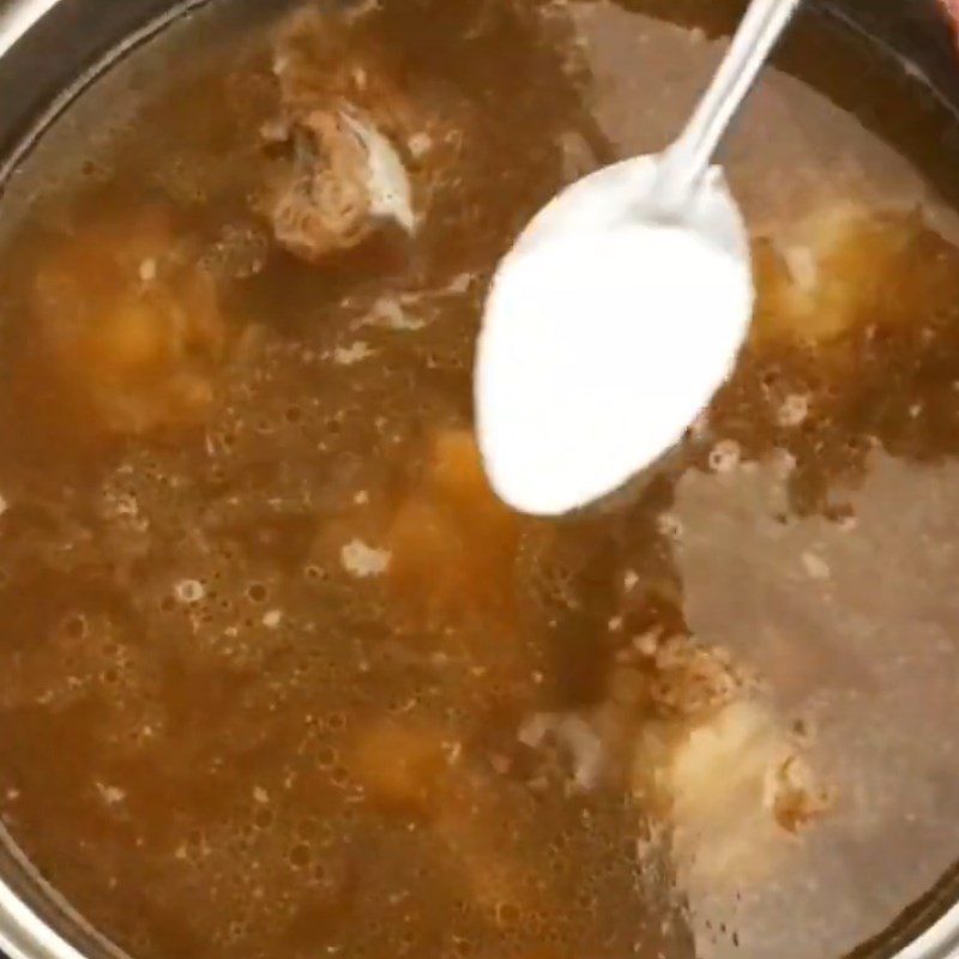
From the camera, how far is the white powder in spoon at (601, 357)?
around 43.9 cm
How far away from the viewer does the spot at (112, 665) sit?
around 45.7 cm
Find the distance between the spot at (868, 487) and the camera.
around 45.9 cm
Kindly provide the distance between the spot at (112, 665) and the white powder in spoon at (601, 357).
around 10.5 cm
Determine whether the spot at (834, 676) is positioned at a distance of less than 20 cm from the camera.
no
